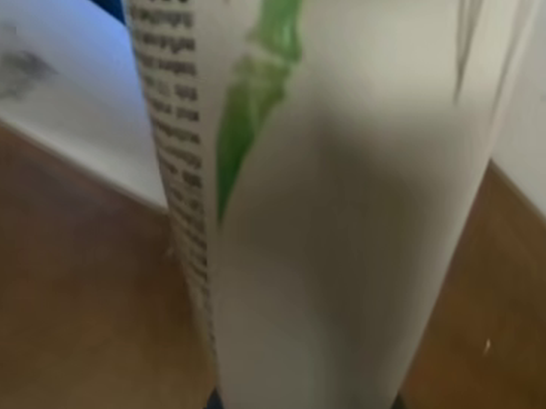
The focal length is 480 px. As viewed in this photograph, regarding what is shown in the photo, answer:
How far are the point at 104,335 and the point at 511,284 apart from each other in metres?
0.240

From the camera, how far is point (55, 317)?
16.5 centimetres

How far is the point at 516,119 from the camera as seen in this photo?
0.262 metres

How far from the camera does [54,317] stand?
0.165 m

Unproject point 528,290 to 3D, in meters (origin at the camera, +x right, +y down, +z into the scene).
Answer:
(0.165, 0.056, 0.303)

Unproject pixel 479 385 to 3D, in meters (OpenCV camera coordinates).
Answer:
(0.119, 0.104, 0.271)

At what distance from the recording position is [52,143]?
6.59 inches

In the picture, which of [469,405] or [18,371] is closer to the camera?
[18,371]

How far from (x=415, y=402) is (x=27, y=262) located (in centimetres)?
19.3

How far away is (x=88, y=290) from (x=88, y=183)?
0.037 meters

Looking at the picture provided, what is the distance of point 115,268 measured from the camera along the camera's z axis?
0.578ft

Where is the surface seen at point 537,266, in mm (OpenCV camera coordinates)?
(175, 41, 309)

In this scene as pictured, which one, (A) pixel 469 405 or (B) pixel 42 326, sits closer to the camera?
(B) pixel 42 326

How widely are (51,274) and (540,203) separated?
11.69 inches

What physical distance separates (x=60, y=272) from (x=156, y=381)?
0.053m

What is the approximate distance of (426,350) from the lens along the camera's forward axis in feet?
0.824

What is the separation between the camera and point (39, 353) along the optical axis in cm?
16.2

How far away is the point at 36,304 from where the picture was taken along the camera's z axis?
162 mm

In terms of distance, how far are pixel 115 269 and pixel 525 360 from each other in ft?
0.843

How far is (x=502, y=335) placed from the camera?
0.285 m

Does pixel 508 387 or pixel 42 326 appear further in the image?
pixel 508 387
